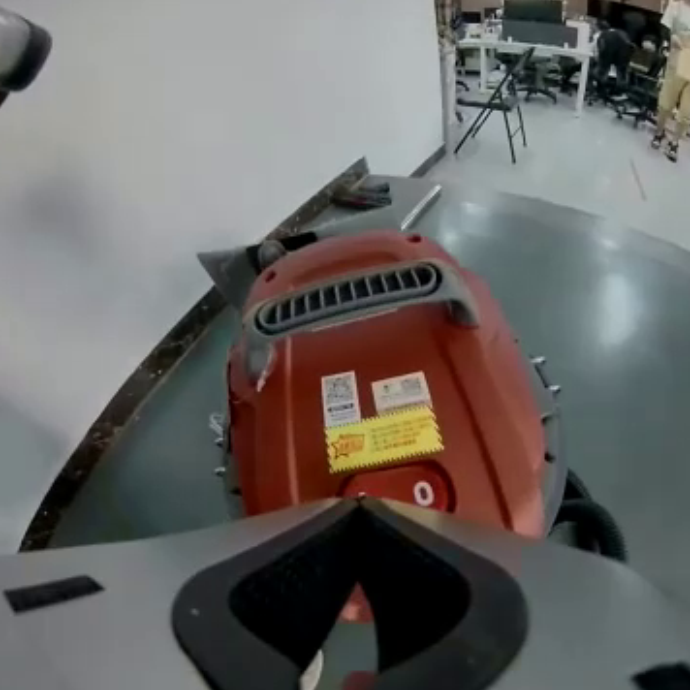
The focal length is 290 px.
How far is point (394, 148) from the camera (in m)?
1.366
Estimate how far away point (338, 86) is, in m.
0.896
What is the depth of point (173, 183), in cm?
60.6
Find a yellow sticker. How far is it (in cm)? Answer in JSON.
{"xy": [402, 435], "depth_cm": 15.6}
